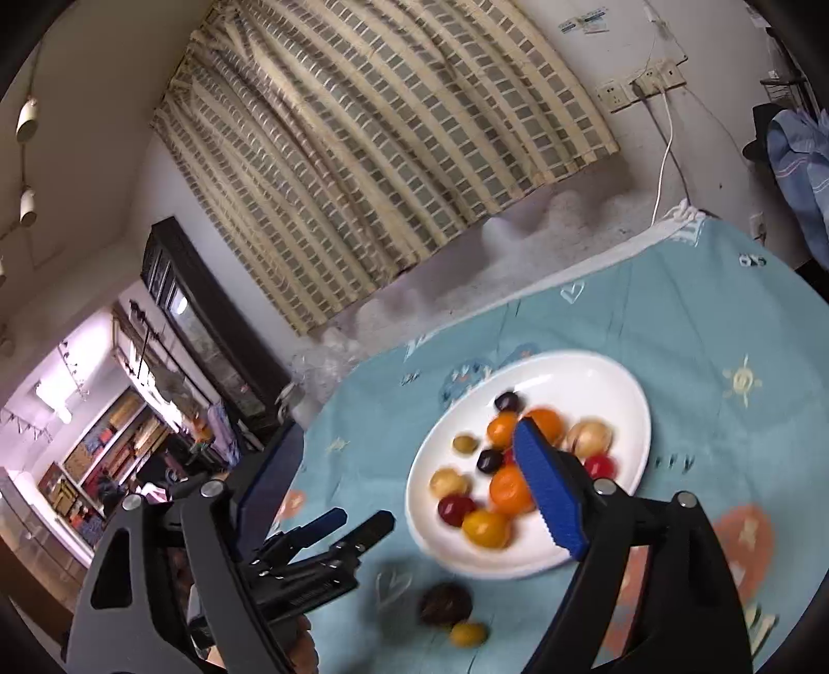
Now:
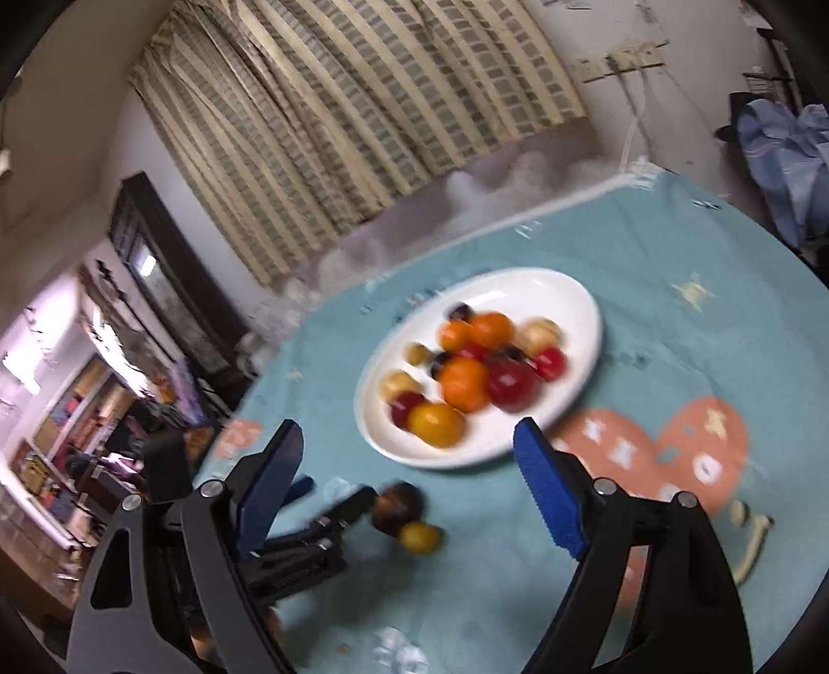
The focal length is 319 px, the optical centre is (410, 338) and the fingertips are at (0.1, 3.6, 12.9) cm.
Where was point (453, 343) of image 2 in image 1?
[503, 439]
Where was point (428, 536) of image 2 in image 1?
[475, 633]
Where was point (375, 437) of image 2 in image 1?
[424, 536]
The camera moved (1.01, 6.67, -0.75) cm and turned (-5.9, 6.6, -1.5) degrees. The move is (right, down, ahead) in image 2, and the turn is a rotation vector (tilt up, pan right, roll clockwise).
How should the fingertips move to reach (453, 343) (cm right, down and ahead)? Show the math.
Match in image 1: (503, 439)
Lens distortion: too large to triangulate
Depth ~ 32.7 cm
Right of the camera = (x - centre x) * depth / focal length = (453 - 410) * 32.7 / 319 = 4.4 cm
Down from the camera = (y - centre y) * depth / focal length = (343 - 338) * 32.7 / 319 = 0.5 cm
From the fingertips = (right, down, depth) - fingertips = (4.4, 0.5, 32.7) - (0.1, 3.6, 12.9) = (4.3, -3.1, 19.8) cm
Is that point where the fingertips would close? no
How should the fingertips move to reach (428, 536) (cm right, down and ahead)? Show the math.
Match in image 1: (475, 633)
Lens distortion: too large to triangulate
Depth ~ 18.8 cm
Right of the camera ~ 1.2 cm
Down from the camera ~ 13.5 cm
From the fingertips = (right, down, depth) - fingertips = (1.2, 13.5, 18.8) - (0.1, 3.6, 12.9) = (1.1, 9.9, 5.9) cm
Is that point where the fingertips would close? no
